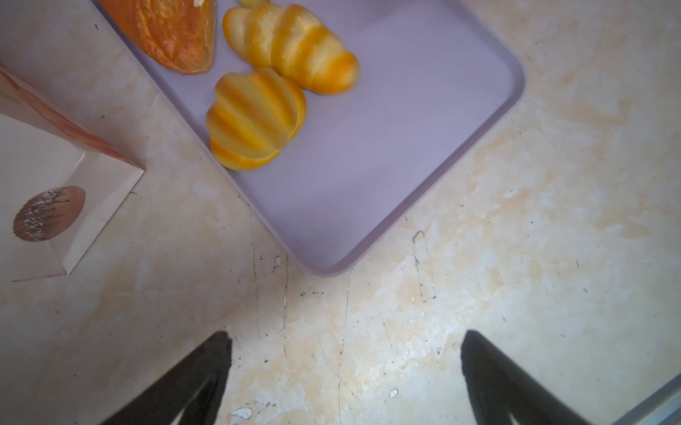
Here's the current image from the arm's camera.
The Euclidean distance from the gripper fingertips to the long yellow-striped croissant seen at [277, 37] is 22 cm.
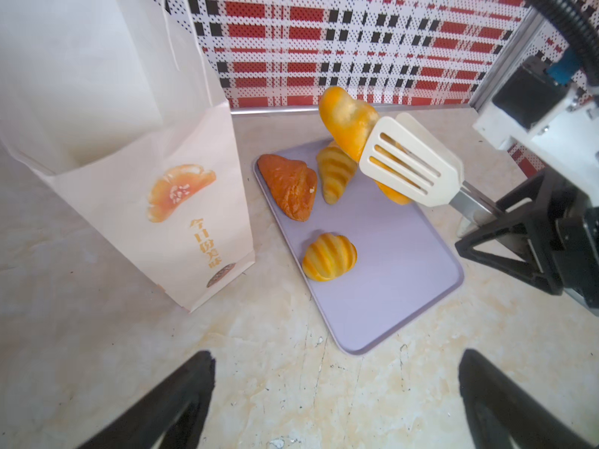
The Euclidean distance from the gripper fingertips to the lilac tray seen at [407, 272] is 37 cm.
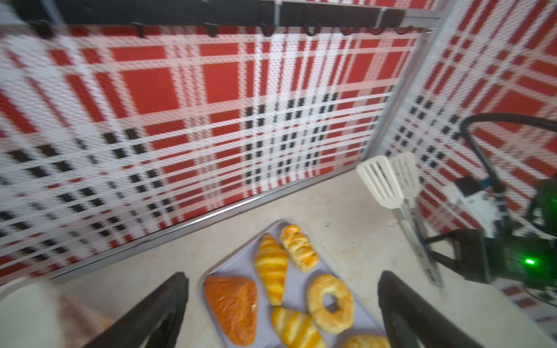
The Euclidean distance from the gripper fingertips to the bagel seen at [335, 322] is 40 cm.
